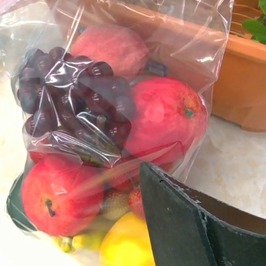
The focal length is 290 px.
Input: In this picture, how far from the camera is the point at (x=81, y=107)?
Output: 204 mm
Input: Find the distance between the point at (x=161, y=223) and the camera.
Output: 120 mm
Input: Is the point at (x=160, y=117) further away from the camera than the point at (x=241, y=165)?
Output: no
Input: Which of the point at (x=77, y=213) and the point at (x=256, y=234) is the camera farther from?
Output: the point at (x=77, y=213)
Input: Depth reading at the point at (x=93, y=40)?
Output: 226 mm
